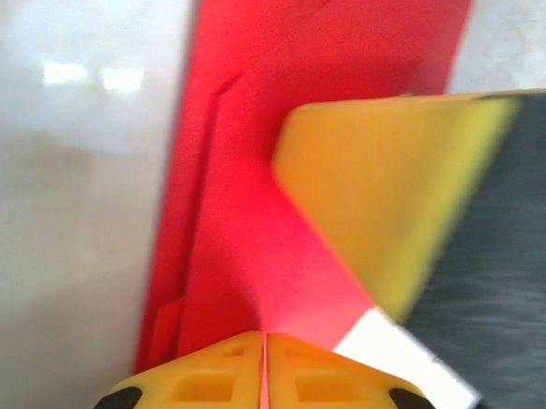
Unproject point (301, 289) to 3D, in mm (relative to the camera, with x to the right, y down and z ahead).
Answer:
(8, 24, 102)

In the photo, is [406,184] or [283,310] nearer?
[406,184]

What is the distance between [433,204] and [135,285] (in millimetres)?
54

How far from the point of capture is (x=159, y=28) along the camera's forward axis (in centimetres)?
5.9

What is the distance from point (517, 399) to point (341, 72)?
0.07m

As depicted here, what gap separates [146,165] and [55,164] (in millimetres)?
14

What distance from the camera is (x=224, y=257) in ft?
0.26

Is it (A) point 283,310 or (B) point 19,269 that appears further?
(A) point 283,310

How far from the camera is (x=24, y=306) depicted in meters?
0.06

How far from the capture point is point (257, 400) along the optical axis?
0.06 metres

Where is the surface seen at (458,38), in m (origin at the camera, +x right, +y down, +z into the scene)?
(0.059, -0.053, 0.119)

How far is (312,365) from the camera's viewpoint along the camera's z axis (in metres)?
0.07

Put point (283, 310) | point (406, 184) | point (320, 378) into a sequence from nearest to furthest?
point (406, 184), point (320, 378), point (283, 310)

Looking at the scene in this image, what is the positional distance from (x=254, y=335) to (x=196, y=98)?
0.177 feet

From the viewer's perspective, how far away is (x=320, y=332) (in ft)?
0.38

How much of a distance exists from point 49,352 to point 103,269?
0.02 metres

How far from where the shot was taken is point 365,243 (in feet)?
0.18

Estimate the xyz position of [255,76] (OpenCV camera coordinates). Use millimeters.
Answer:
(-3, -25, 72)

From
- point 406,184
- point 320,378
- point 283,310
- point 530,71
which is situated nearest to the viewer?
point 406,184

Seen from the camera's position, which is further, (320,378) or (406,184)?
(320,378)

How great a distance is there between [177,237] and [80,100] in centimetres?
3.0

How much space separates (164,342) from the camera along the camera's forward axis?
77 millimetres

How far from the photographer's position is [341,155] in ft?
0.20
